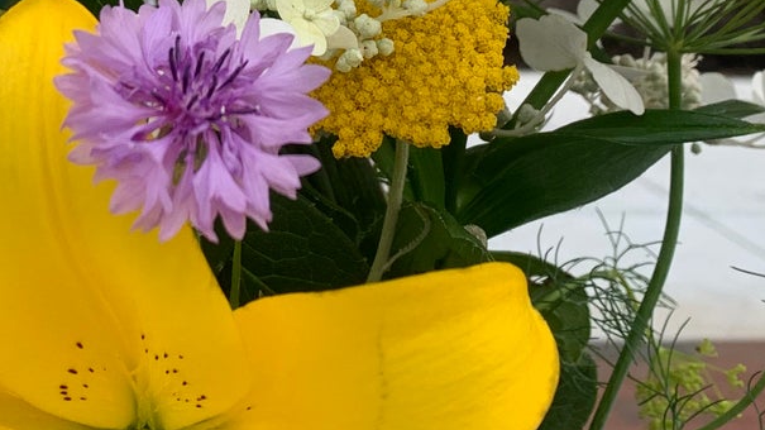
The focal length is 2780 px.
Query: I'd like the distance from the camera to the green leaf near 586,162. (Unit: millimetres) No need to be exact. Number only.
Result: 472
